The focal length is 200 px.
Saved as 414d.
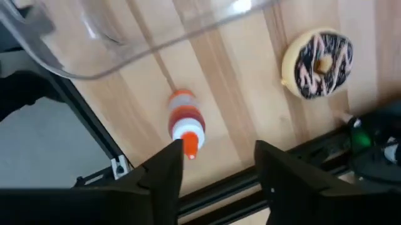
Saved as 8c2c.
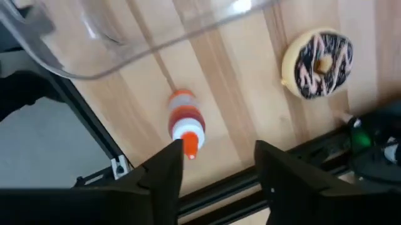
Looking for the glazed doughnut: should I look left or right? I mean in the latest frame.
right
